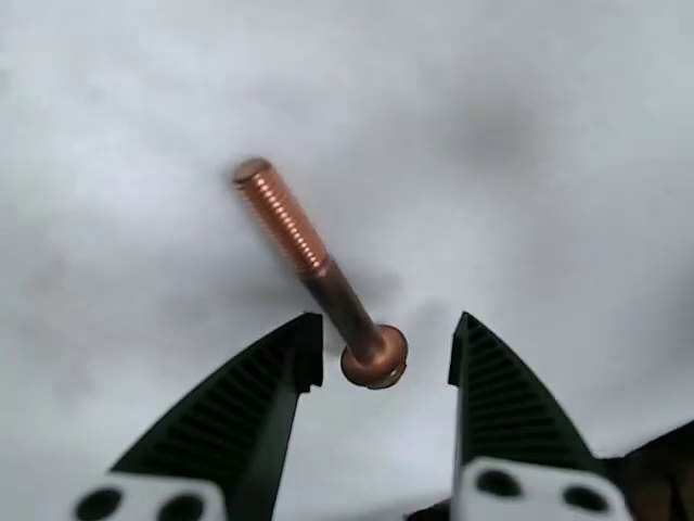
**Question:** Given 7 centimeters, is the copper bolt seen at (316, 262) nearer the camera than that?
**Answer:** no

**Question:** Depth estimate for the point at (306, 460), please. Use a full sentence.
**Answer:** The distance between the lens and the point at (306, 460) is 19.8 centimeters.

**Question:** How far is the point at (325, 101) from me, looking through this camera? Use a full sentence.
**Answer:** The photo places the point at (325, 101) at a depth of 10.4 centimeters.

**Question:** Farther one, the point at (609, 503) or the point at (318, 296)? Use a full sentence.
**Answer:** Of the point at (609, 503) and the point at (318, 296), the one farther from the camera is the point at (318, 296).

